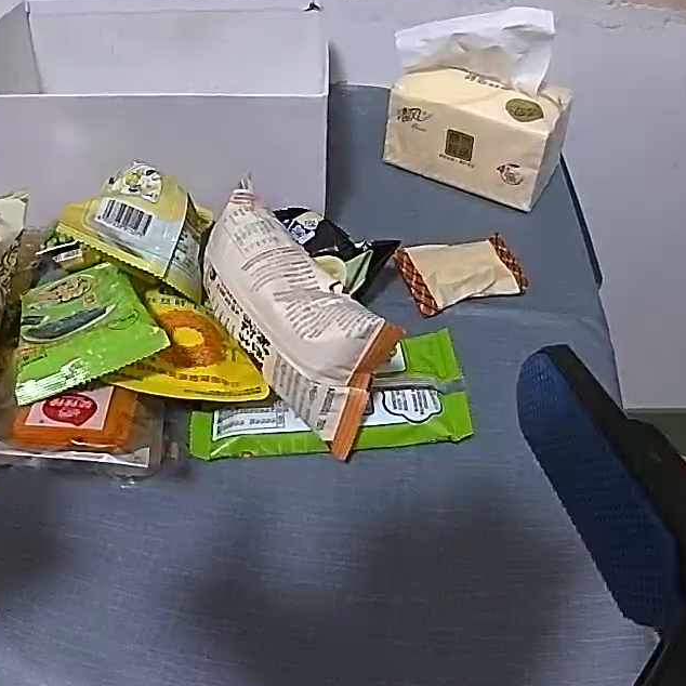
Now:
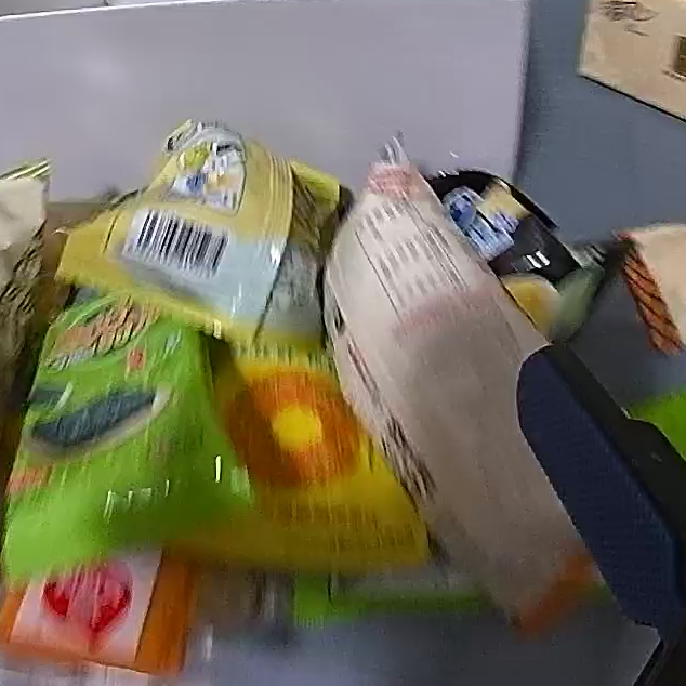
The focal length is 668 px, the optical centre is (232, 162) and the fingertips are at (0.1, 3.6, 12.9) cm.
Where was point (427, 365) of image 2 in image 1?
[261, 279]
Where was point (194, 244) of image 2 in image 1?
[134, 218]
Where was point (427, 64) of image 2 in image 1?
[267, 137]
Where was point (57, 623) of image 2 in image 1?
[51, 422]
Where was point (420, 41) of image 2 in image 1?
[262, 123]
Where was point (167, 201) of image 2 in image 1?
[118, 196]
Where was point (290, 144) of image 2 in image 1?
[185, 183]
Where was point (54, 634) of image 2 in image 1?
[50, 427]
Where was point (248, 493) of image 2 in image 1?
[163, 364]
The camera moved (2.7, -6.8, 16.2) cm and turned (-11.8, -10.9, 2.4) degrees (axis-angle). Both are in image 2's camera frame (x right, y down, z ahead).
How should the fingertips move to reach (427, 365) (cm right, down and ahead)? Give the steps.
Same point in image 1: (261, 279)
Lens distortion: significant, but it mostly cancels in the depth
Without the rotation = (261, 279) rotated by (11.8, 10.9, -2.4) degrees = (392, 137)
Parallax in y = 137 − 365 = -228 px
Pixels from centre = 137 − 162 = -25 px
Depth = (focal length × move down − pixels from centre × move ahead) ÷ parallax = (668 × (-6.8) − (-25) × 16.2) ÷ (-228) = (-4542.4 − (-405)) ÷ (-228) = -4137.4 ÷ (-228) = 18.1 cm
Right of the camera ≈ 5.7 cm
Down from the camera ≈ 5.9 cm
From the fingertips = (right, down, depth) − fingertips = (5.7, 5.9, 18.1) − (0.1, 3.6, 12.9) = (5.6, 2.3, 5.2) cm
Between the fingers? no
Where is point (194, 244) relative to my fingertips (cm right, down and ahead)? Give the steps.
Same point in image 1: (134, 218)
Lens distortion: small
Without the rotation = (134, 218) rotated by (11.8, 10.9, -2.4) degrees = (262, 81)
Parallax in y = 81 − 244 = -163 px
Pixels from centre = 81 − 162 = -81 px
Depth = (focal length × move down − pixels from centre × move ahead) ÷ parallax = (668 × (-6.8) − (-81) × 16.2) ÷ (-163) = (-4542.4 − (-1312.2)) ÷ (-163) = -3230.2 ÷ (-163) = 19.8 cm
Right of the camera = (x − centre x) × depth ÷ focal length = (194 − 232) × 19.8 ÷ 668 = -1.1 cm
Down from the camera = (y − centre y) × depth ÷ focal length = (244 − 162) × 19.8 ÷ 668 = 2.4 cm
From the fingertips = (right, down, depth) − fingertips = (-1.1, 2.4, 19.8) − (0.1, 3.6, 12.9) = (-1.2, -1.2, 6.9) cm
Between the fingers? no
